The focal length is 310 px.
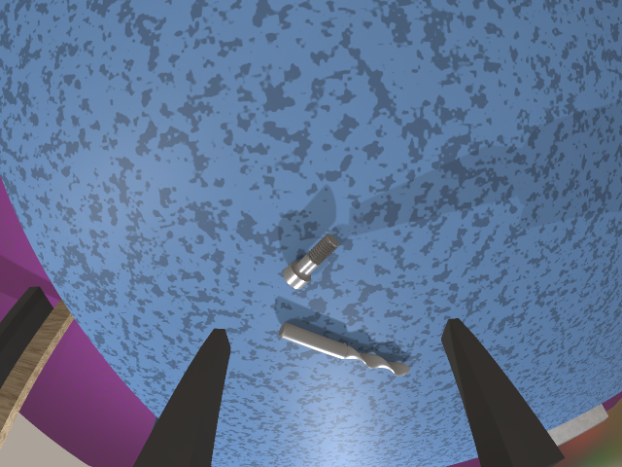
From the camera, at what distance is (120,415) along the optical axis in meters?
1.92

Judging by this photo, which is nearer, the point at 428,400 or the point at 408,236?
the point at 408,236

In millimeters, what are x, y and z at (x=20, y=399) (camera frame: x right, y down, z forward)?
(-1125, 643, 711)

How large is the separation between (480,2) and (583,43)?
8.2cm

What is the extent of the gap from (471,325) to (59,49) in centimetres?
35.0

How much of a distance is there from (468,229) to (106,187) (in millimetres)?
228

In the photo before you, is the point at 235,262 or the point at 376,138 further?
the point at 235,262

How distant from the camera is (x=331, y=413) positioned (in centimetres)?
29.1

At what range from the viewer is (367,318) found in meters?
0.22

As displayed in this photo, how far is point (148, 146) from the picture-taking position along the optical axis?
15.1cm

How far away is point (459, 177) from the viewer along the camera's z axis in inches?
6.43

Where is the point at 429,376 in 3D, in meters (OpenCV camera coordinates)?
(0.112, 0.135, 0.262)

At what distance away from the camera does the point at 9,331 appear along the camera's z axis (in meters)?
0.94

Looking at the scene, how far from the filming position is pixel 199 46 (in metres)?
0.13

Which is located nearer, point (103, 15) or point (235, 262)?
point (103, 15)

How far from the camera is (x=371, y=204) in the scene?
0.17 meters

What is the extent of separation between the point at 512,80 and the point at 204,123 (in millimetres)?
169
